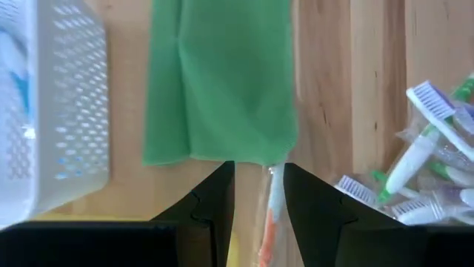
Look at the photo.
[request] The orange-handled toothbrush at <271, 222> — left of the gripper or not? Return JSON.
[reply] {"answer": false}
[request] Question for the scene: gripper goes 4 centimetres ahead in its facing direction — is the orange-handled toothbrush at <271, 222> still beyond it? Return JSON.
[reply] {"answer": true}
